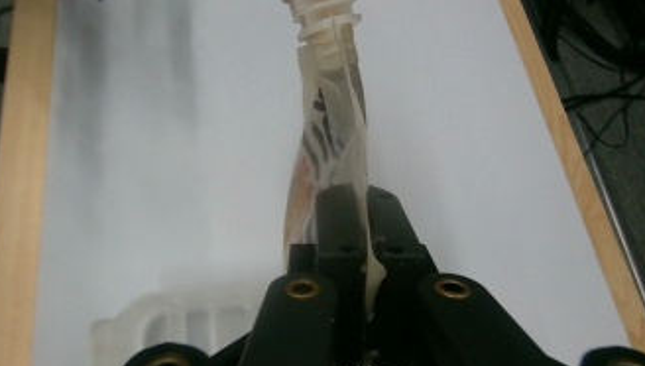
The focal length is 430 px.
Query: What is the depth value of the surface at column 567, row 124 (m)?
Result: 0.508
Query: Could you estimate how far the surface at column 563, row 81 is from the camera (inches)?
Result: 53.9
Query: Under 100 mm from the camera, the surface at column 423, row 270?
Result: Yep
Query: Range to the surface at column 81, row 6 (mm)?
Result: 425
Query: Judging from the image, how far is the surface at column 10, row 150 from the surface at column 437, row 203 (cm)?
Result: 39.2
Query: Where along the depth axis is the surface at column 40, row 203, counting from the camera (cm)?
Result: 35.6
